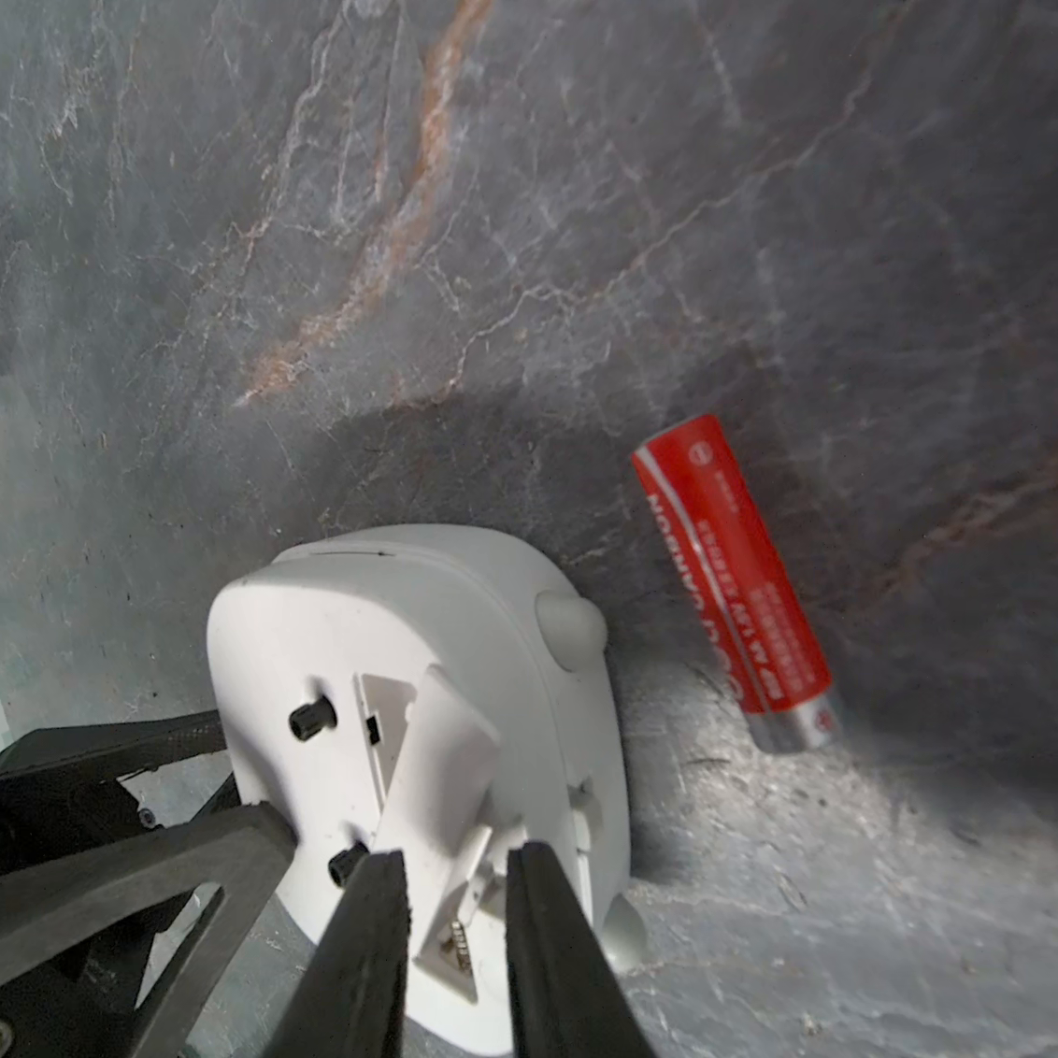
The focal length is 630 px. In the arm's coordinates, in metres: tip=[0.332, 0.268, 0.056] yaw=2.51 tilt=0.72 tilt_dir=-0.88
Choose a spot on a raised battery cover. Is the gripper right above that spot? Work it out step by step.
Raised battery cover: pixel (436, 765)
Where the gripper would land: (507, 853)
Error right in the picture ≈ -0.012 m
Error up in the picture ≈ 0.013 m
Picture right, in the arm's axes = (cos(yaw), sin(yaw)) = (cos(2.51), sin(2.51)) = (-0.807, 0.590)
Picture up, in the arm's axes = (-sin(yaw), cos(yaw)) = (-0.590, -0.807)
Move = error right * picture right + error up * picture up = -0.012 * (-0.807, 0.590) + 0.013 * (-0.590, -0.807) = (0.002, -0.018) m
Goal = tip + move = (0.332, 0.268) + (0.002, -0.018) = (0.334, 0.250) m
Length of the move = sqrt(0.002^2 + (-0.018)^2) = 0.018 m
Lined up (within 0.02 m)? 0.018 < 0.02, so yes
